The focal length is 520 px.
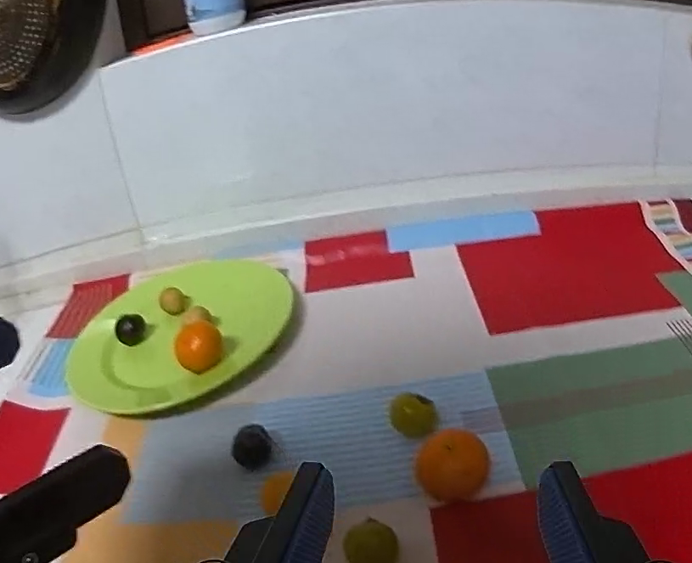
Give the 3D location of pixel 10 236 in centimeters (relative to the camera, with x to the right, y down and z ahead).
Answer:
(-42.4, -6.6, 55.7)

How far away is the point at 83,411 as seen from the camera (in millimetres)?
390

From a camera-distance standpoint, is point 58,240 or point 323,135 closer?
point 323,135

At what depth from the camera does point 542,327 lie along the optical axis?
383 millimetres

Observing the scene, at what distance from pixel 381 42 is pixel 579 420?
1.226 ft

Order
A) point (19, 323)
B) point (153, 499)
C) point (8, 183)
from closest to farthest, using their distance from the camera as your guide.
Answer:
point (153, 499), point (8, 183), point (19, 323)

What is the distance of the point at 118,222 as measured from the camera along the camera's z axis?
554 mm

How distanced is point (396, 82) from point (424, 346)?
0.849 feet

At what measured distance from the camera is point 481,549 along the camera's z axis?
0.767ft

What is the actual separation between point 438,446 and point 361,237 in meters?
0.30

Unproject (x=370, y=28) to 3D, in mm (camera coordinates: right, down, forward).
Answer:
(15, -239, 453)

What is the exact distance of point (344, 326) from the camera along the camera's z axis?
0.43 m

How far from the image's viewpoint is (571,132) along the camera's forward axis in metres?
0.50

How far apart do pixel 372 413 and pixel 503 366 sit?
0.10 m

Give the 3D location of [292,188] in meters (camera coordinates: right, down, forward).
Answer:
(-0.057, -0.097, 0.536)

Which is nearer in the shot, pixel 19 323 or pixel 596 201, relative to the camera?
pixel 596 201

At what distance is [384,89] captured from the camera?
0.48m

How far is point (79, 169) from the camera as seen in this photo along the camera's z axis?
1.707ft

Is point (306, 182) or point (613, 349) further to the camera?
point (306, 182)

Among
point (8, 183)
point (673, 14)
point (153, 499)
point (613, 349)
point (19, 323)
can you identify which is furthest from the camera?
point (19, 323)

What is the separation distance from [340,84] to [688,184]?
40.0 cm

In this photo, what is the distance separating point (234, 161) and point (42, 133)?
0.23 metres

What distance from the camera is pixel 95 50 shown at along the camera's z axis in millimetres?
459
